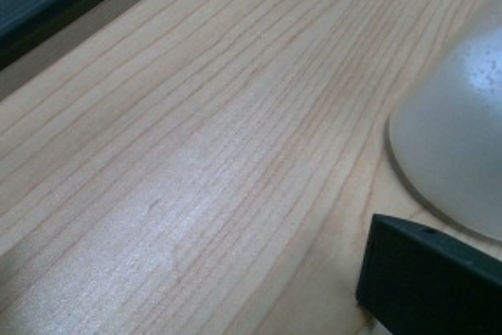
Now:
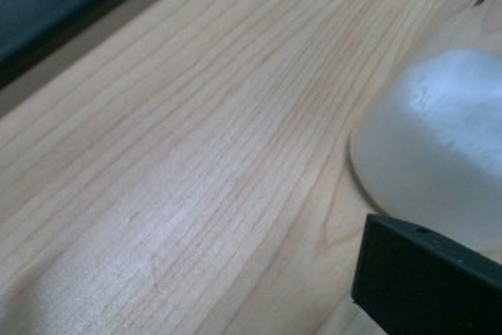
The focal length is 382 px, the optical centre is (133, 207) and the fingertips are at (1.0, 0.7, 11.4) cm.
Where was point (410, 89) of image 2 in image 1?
[472, 64]
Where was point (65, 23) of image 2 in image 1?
out of view
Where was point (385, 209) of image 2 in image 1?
[430, 200]
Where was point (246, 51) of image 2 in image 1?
[272, 30]
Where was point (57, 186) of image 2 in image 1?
[69, 170]
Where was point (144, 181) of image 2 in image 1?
[165, 166]
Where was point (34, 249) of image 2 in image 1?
[44, 239]
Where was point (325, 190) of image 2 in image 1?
[363, 179]
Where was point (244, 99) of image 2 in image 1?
[272, 79]
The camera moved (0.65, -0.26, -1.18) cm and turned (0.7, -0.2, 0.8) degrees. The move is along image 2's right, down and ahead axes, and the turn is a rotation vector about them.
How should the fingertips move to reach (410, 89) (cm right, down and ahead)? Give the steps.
Match in image 1: (472, 64)
Lens distortion: small
Corrected for the turn = (472, 64) rotated by (-0.7, 0.2, -0.8) degrees = (471, 64)
Shift in x = 471 - 410 = 61 px
Pixels from centre = 471 - 133 = 338 px
Depth = (focal length * move right - pixels from centre * move ahead) / shift = (382 * 0.65 - 338 * (-1.18)) / 61 = (248.3 - (-398.84)) / 61 = 647.14 / 61 = 10.6 cm
Right of the camera = (x - centre x) * depth / focal length = (410 - 133) * 10.6 / 382 = 7.7 cm
Down from the camera = (y - centre y) * depth / focal length = (89 - 207) * 10.6 / 382 = -3.3 cm
From the fingertips = (right, down, depth) - fingertips = (7.7, -3.3, 10.6) - (1.0, 0.7, 11.4) = (6.7, -4.0, -0.8) cm
Between the fingers? no
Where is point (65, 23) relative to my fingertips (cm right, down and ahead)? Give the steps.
Match in image 1: out of view, so can't triangulate
Depth ~ 16.1 cm
Right of the camera = (x - centre x) * depth / focal length = (65 - 133) * 16.1 / 382 = -2.9 cm
Down from the camera = (y - centre y) * depth / focal length = (23 - 207) * 16.1 / 382 = -7.8 cm
From the fingertips = (right, down, depth) - fingertips = (-2.9, -7.8, 16.1) - (1.0, 0.7, 11.4) = (-3.9, -8.5, 4.7) cm
Between the fingers? no
